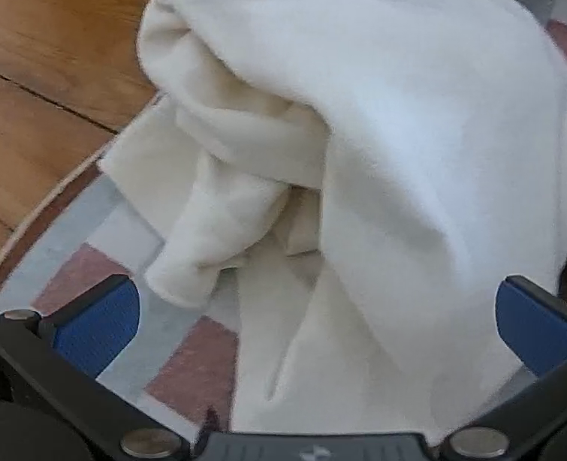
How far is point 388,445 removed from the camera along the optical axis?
0.215 ft

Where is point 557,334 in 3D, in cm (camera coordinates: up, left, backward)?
(-2.3, -5.8, -10.9)

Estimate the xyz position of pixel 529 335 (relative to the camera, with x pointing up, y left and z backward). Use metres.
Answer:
(-0.026, -0.057, -0.121)

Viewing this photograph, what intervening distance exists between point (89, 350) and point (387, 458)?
0.074 metres

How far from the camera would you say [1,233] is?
336 mm

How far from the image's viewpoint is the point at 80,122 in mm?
391

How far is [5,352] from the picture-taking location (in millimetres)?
84

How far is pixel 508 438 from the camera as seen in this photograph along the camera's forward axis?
0.064m

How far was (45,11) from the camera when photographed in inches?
17.53

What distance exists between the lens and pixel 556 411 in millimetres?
68

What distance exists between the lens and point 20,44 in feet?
1.385

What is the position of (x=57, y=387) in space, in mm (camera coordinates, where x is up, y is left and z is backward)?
(-24, 34, -78)

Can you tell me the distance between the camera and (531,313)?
12.0 cm
